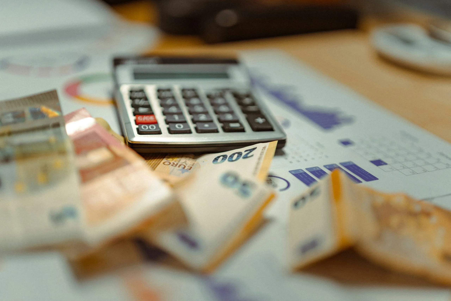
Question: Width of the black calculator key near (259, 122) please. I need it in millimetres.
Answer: 12 millimetres or so.

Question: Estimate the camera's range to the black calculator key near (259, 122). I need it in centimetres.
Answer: Roughly 39.6 centimetres.

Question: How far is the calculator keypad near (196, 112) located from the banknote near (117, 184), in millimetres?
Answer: I'd say 105 millimetres.

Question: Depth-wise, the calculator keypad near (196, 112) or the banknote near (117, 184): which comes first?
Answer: The banknote is nearer.

